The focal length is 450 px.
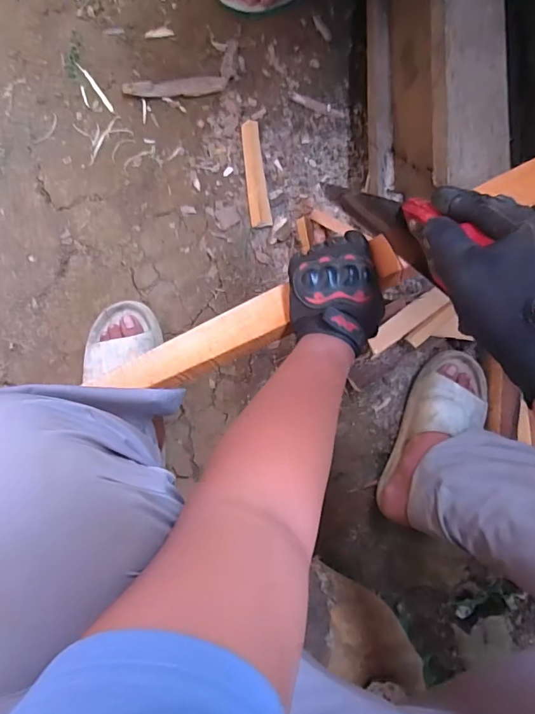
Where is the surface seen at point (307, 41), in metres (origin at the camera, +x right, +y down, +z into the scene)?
(0.070, -0.550, 0.787)

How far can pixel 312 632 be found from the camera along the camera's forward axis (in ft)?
1.948

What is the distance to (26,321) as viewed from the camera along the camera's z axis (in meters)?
0.732

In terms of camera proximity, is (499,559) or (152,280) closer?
(499,559)

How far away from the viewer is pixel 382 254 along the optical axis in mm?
520

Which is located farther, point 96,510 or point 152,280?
point 152,280

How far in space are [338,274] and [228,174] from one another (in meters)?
0.391

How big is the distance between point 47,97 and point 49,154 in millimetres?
95

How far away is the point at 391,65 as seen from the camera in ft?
2.331

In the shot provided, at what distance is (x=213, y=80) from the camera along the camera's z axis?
2.495ft

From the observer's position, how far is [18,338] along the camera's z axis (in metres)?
0.728

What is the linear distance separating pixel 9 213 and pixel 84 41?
0.315m

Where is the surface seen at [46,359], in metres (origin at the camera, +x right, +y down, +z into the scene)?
(-0.357, 0.004, 0.729)

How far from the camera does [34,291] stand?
2.418 feet

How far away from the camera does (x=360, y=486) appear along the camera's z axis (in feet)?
2.486

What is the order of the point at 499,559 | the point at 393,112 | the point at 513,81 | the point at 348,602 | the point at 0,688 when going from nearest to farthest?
the point at 0,688 → the point at 499,559 → the point at 348,602 → the point at 393,112 → the point at 513,81

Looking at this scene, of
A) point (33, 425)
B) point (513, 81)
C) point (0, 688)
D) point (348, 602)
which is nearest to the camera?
point (0, 688)

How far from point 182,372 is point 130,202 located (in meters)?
0.383

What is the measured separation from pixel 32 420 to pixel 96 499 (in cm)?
5.5

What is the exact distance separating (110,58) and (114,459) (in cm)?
77.1

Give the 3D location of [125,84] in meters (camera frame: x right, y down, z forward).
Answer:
(-0.235, -0.450, 0.745)

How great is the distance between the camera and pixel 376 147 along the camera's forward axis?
697 mm

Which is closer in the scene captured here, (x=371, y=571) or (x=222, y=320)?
(x=222, y=320)
